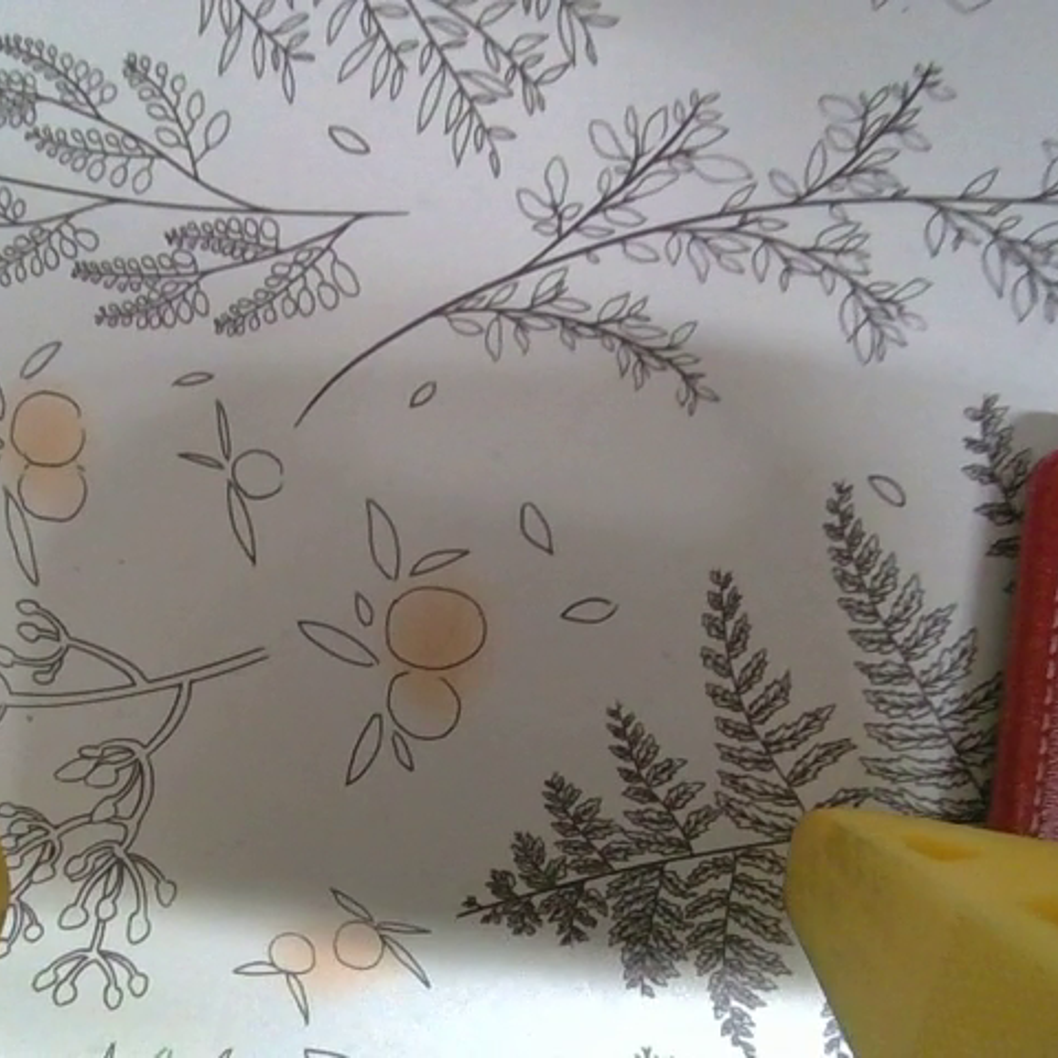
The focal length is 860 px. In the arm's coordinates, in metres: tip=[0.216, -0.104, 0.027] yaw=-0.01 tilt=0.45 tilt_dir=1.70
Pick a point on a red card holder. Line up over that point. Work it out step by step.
Red card holder: at (1052, 750)
Where the gripper would land: (435, 793)
Gap right in the image ≈ 0.074 m
Gap up in the image ≈ 0.008 m
Image right, in the arm's axes = (cos(yaw), sin(yaw)) = (cos(-0.01), sin(-0.01)) = (1.000, -0.010)
Image up, in the arm's axes = (-sin(yaw), cos(yaw)) = (0.010, 1.000)
Move = gap right · image right + gap up · image up = 0.074 · (1.000, -0.010) + 0.008 · (0.010, 1.000) = (0.074, 0.007) m
Goal = tip + move = (0.216, -0.104) + (0.074, 0.007) = (0.290, -0.097) m
Length of the move = √(0.074² + 0.007²) = 0.074 m
Lined up before moving (within 0.02 m)? 0.074 ≥ 0.02, so no
